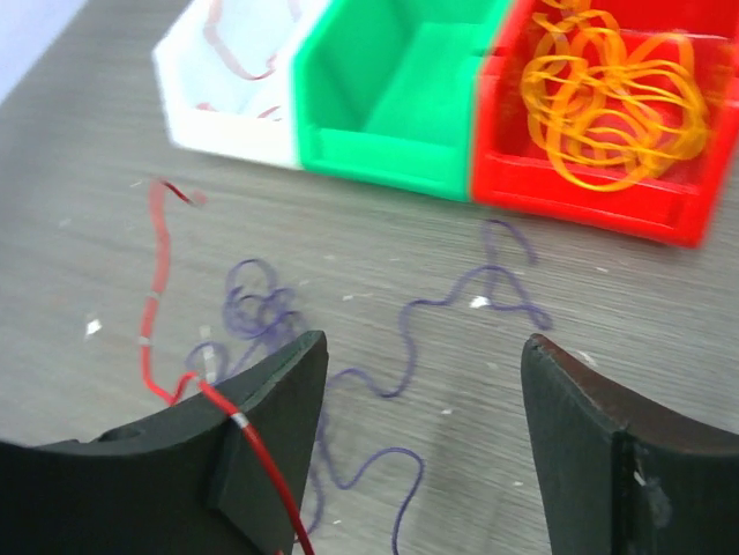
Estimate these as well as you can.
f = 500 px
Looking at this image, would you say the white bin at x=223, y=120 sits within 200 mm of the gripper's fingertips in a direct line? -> no
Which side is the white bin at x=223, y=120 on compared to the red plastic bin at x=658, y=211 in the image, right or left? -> left
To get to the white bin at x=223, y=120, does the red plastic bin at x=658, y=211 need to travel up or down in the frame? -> up
